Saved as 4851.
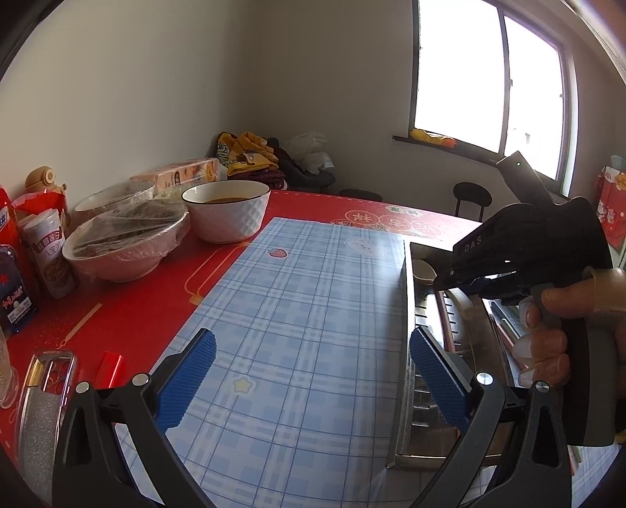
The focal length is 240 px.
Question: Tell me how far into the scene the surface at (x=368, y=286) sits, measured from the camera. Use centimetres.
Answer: 28.5 centimetres.

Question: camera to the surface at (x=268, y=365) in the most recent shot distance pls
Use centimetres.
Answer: 18.0 centimetres.

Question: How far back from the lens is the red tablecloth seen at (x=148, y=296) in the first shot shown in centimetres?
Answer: 23.5 centimetres.

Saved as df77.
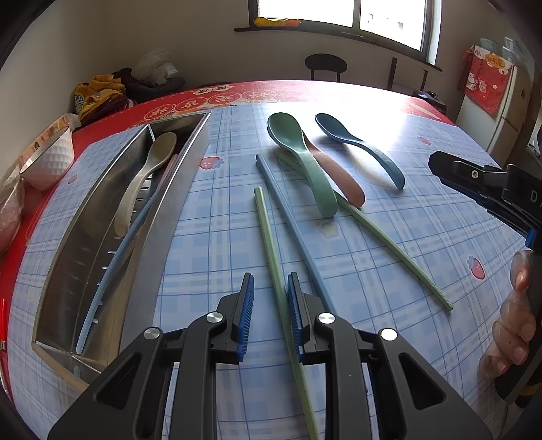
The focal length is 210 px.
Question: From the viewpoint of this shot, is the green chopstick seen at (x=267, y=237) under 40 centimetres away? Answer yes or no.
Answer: Yes.

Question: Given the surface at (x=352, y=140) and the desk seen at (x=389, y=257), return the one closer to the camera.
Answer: The desk seen at (x=389, y=257).

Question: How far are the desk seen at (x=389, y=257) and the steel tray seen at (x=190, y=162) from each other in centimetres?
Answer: 19.0 centimetres.

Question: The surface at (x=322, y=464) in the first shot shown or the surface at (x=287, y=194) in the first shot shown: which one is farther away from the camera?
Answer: The surface at (x=287, y=194) in the first shot shown.

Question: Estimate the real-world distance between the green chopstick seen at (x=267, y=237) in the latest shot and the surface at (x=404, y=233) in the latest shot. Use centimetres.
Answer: 11.8 centimetres.

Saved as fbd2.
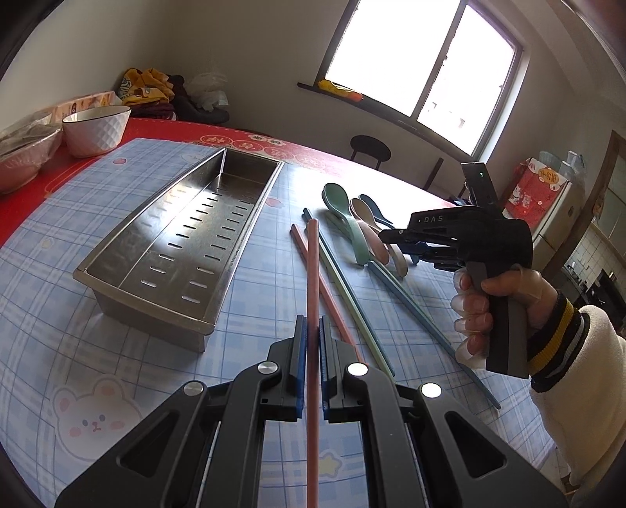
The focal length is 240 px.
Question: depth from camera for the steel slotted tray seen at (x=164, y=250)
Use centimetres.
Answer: 18.0 centimetres.

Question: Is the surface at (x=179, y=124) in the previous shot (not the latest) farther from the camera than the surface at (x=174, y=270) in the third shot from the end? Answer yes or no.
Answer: No.

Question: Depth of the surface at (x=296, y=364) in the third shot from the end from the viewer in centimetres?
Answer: 18.4 centimetres.

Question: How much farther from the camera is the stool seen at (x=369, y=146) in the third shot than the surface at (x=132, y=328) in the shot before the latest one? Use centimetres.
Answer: 114.1 centimetres.

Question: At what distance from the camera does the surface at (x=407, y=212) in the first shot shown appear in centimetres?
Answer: 56.0 centimetres.

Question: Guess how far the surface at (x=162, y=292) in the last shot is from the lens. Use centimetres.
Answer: 15.2 centimetres.

